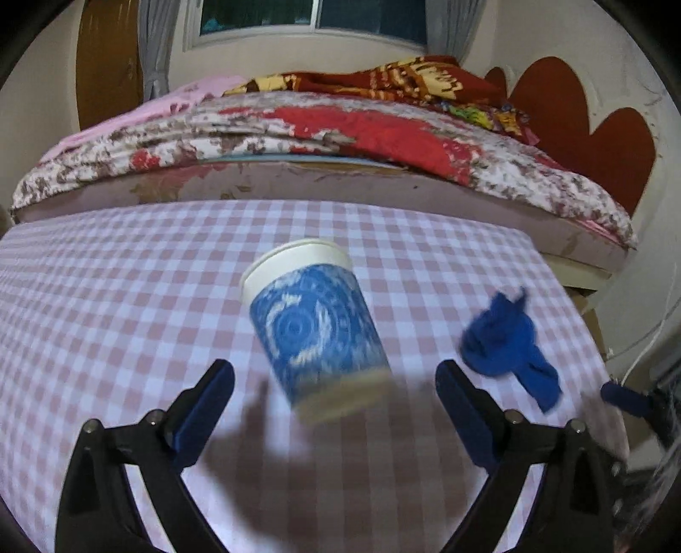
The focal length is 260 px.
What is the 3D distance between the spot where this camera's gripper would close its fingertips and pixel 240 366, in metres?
0.064

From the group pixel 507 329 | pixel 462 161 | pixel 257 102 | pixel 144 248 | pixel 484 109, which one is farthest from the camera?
pixel 484 109

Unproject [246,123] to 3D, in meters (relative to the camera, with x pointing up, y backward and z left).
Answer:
(0.238, -0.303, 0.124)

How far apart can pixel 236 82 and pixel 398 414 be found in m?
1.350

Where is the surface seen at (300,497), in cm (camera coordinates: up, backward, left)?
(-10.7, -10.3, 1.7)

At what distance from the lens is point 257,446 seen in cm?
12.1

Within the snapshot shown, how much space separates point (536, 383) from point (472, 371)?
0.056 meters

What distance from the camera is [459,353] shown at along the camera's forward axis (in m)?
0.171

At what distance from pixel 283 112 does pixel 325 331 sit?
14.52 inches

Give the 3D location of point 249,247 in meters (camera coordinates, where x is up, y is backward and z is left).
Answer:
(0.040, -0.233, 0.079)

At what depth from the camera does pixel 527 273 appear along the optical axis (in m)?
0.246

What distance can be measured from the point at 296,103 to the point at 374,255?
1.367 feet

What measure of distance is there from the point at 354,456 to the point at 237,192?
0.353 meters

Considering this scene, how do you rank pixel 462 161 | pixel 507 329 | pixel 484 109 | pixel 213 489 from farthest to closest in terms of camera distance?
pixel 484 109
pixel 462 161
pixel 507 329
pixel 213 489

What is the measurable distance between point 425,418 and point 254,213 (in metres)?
0.255

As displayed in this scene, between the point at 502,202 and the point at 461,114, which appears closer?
the point at 502,202

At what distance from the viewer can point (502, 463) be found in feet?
0.154

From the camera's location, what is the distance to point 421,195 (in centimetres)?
35.1

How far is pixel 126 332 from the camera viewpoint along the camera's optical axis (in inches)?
6.06

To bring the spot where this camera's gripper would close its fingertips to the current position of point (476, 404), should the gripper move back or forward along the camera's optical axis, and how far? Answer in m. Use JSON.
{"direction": "back", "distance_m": 0.057}

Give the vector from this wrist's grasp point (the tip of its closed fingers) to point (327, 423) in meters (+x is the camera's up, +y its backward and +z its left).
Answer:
(-0.041, -0.004, 0.003)

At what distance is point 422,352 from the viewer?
0.561 ft

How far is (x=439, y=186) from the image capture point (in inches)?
13.46

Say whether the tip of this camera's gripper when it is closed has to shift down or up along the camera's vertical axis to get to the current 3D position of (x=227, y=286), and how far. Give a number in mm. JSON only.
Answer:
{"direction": "up", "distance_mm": 38}

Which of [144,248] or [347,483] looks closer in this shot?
[347,483]

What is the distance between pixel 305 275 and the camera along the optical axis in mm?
124

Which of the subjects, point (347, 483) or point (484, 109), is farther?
point (484, 109)
